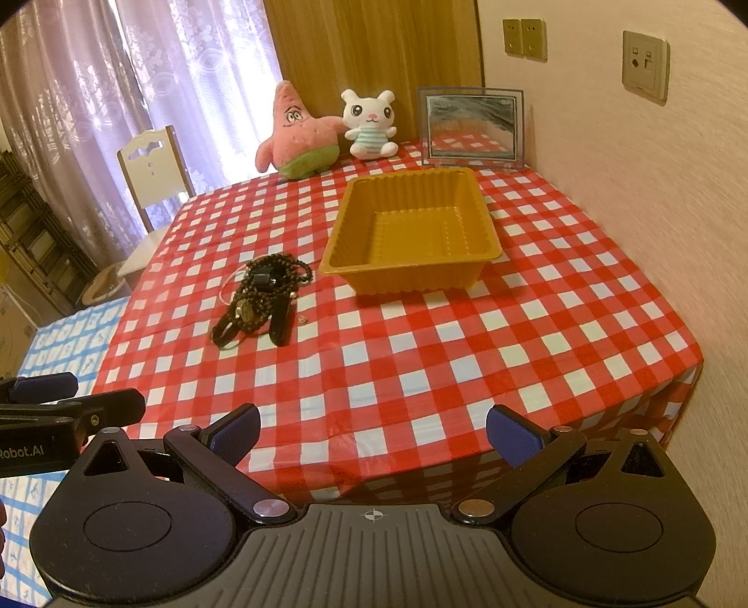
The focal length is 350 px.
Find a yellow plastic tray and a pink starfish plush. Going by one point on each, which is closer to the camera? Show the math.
Yellow plastic tray: pixel (406, 231), depth: about 54.3 cm
Pink starfish plush: pixel (302, 146), depth: about 69.5 cm
Depths: 54.3 < 69.5
Answer: yellow plastic tray
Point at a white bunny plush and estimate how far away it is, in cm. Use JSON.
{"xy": [370, 117], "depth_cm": 70.1}
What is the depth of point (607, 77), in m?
0.322
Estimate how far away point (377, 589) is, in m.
0.038
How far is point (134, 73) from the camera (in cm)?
105.8
